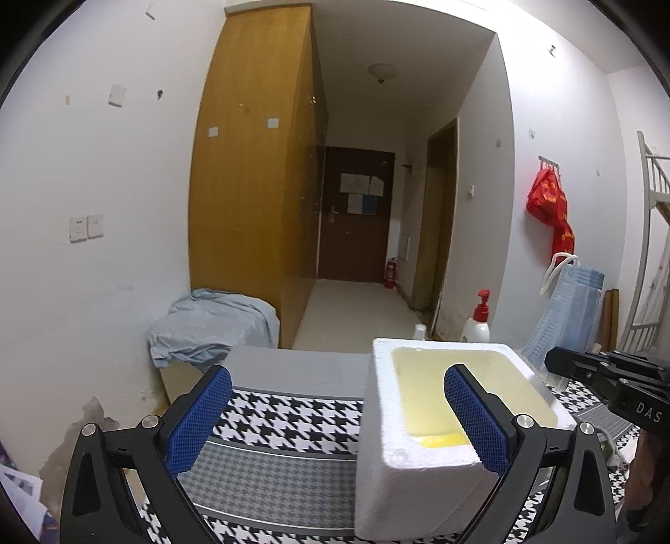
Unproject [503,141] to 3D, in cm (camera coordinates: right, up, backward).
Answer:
(102.4, 92.7, -114.3)

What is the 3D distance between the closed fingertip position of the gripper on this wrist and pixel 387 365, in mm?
116

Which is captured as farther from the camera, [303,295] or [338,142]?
[338,142]

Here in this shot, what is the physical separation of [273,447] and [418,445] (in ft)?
0.77

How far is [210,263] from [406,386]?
54.72 inches

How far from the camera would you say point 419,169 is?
2782 millimetres

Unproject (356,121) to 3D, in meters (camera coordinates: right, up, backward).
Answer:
(0.302, 2.577, -3.281)

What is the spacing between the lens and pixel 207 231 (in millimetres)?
1312

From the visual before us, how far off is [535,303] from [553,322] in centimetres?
162.8

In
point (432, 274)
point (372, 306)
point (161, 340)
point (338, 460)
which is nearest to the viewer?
point (338, 460)

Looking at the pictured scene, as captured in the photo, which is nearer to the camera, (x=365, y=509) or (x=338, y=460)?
(x=365, y=509)

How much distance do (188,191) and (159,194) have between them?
28.3 cm

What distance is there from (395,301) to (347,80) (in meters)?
2.76

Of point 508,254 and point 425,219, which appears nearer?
point 508,254

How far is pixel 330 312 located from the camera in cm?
275.4

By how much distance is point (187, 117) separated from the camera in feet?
3.30

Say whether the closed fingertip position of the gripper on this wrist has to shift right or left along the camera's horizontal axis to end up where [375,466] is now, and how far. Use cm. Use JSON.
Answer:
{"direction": "right", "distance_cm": 2.7}

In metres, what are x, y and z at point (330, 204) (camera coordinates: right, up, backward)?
(-0.101, 1.284, -3.681)

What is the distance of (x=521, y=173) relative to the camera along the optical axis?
108.3cm

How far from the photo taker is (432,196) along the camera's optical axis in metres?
2.55

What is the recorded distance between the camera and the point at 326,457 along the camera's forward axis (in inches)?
11.31

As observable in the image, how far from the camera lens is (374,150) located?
11.222 feet

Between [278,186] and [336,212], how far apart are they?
2.56 meters

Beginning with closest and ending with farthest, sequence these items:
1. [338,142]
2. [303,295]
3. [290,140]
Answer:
[290,140] < [303,295] < [338,142]

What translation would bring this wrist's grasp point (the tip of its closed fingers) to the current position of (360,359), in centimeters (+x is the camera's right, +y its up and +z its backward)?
(5.0, -10.9, -40.4)

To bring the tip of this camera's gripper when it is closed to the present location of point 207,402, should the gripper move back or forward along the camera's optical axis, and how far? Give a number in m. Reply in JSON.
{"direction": "back", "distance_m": 0.046}

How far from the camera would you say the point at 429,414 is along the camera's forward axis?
0.29 metres
